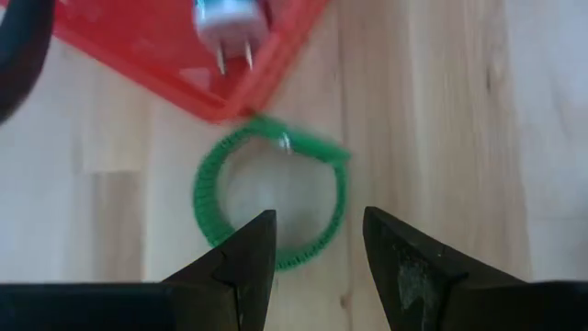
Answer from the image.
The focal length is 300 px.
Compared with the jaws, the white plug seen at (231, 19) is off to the left.
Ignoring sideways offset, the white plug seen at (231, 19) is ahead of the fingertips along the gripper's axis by 4 cm.
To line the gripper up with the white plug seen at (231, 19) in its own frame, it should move 4 cm to the left and 7 cm up.
